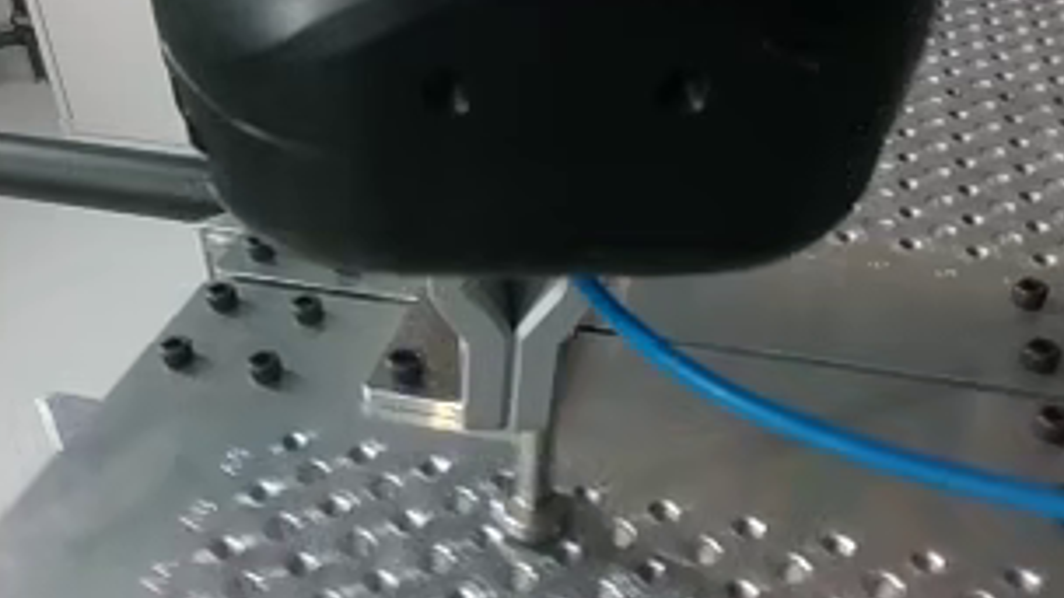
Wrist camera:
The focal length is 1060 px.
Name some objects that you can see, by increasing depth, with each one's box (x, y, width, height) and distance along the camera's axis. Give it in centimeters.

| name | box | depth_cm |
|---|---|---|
| black screw | [1018, 339, 46, 35] | 29.7 |
| black screw | [385, 346, 39, 42] | 29.9 |
| black screw | [248, 350, 36, 38] | 31.0 |
| black screw | [161, 336, 35, 35] | 31.7 |
| black screw | [1012, 276, 38, 35] | 31.9 |
| black screw | [290, 294, 36, 31] | 33.0 |
| black screw | [206, 283, 32, 32] | 33.8 |

